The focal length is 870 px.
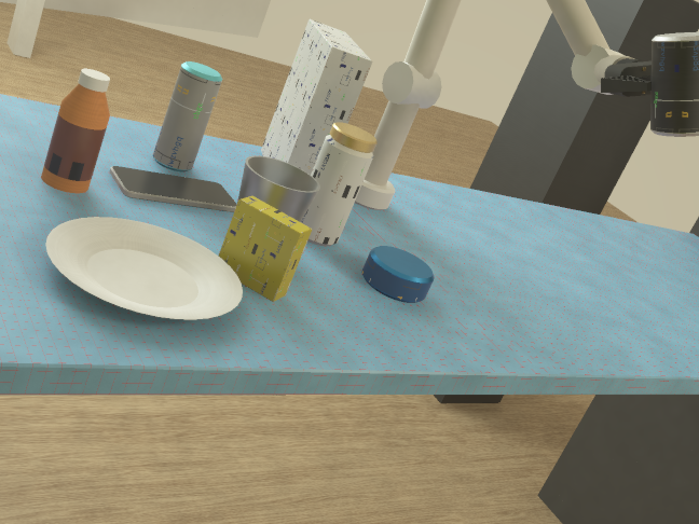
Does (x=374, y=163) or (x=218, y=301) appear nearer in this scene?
(x=218, y=301)

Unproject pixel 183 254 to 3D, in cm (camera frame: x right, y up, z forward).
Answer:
(-17.1, 0.7, 91.2)

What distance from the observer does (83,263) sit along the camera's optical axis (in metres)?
0.828

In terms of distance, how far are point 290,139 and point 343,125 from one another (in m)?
0.161

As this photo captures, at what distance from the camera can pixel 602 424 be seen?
2.240 meters

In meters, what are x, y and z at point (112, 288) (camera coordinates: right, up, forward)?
(-0.216, -0.024, 0.811)

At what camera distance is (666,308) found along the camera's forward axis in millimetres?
1434

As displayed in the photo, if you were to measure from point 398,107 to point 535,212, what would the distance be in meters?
0.515

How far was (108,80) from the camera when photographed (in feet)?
3.074

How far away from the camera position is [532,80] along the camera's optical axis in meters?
2.461

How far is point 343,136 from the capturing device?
104.6 centimetres

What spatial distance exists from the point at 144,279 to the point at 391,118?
542mm

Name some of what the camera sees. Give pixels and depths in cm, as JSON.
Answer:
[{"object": "can", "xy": [187, 116], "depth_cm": 110.9}, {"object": "box", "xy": [263, 247], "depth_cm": 90.6}, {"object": "plate", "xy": [144, 267], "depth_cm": 86.9}]

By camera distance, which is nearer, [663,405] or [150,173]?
[150,173]

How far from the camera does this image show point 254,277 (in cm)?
91.8

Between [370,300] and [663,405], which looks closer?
[370,300]

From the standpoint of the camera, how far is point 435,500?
7.202 feet

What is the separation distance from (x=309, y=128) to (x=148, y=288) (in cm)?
42.9
